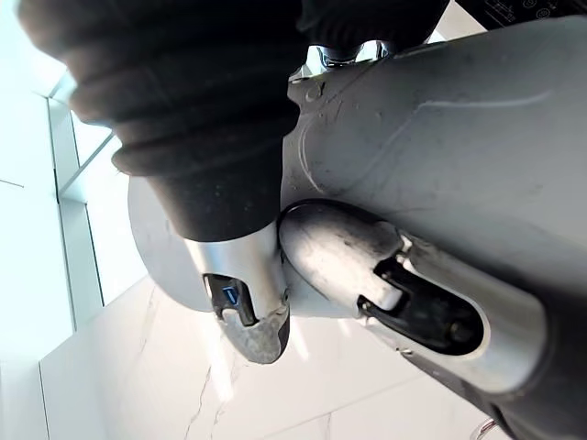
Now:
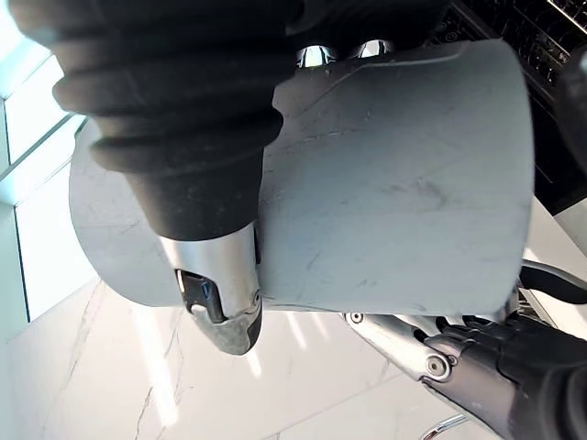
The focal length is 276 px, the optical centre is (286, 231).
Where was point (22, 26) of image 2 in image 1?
on the gripper
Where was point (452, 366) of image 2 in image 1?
moved
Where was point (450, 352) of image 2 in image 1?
moved
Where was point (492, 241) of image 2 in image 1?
out of view
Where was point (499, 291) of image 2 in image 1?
out of view
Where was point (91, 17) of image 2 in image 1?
on the gripper
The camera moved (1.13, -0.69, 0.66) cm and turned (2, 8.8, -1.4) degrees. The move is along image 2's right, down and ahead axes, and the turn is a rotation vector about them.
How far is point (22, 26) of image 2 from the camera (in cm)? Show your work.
Same point in image 1: it moves with the camera, so can't triangulate
Depth ≈ 4.3 cm
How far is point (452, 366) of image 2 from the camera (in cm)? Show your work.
Same point in image 1: it moved, so can't triangulate
Depth ≈ 9.4 cm
